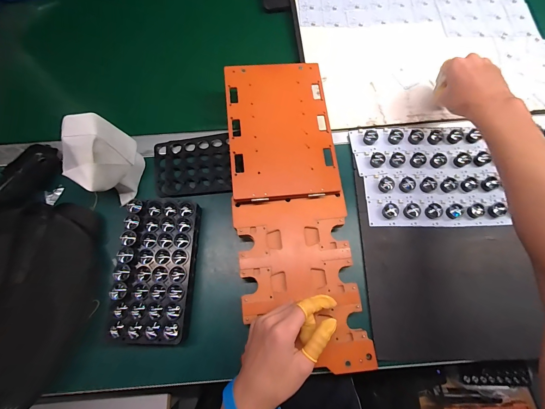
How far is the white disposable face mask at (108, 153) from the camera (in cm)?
40.8
